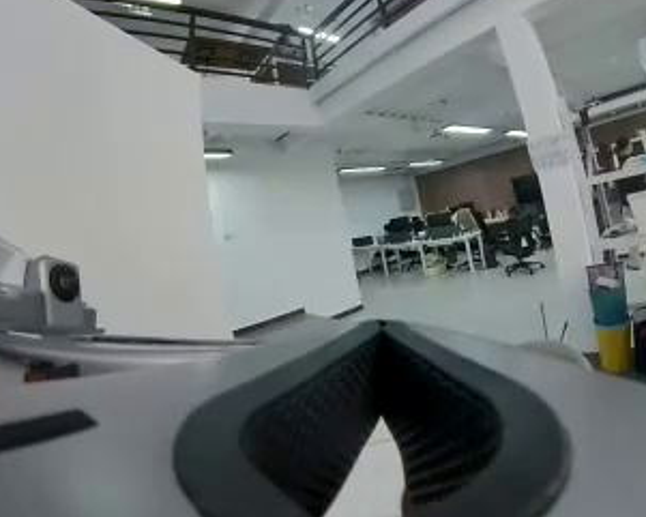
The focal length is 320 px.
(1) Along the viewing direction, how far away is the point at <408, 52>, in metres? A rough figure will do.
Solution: It's roughly 2.31 metres from the lens.
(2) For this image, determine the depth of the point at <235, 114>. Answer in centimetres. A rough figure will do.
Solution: Around 312 centimetres.
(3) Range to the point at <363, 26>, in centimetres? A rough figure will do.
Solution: I'd say 318 centimetres.
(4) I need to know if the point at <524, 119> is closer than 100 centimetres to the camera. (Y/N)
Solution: N
